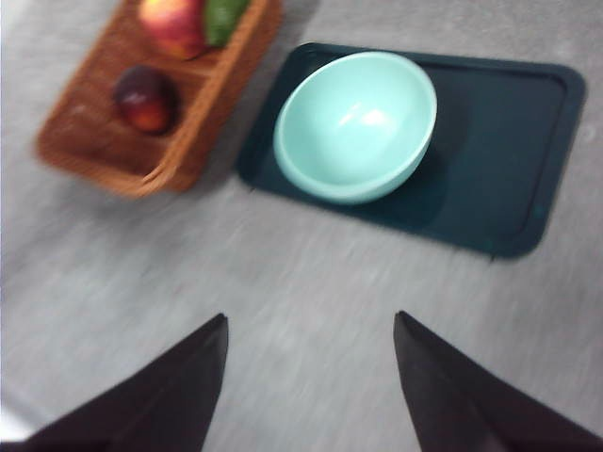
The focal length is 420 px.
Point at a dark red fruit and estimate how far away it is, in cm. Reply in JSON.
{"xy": [145, 96], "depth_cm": 41.0}
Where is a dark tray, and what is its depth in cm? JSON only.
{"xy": [480, 192], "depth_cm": 32.2}
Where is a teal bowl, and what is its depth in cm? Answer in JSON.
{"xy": [354, 127], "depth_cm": 37.5}
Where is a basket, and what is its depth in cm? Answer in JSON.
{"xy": [85, 138], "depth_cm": 46.9}
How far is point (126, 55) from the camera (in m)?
0.485
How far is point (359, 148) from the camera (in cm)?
37.0
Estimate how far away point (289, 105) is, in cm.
34.7
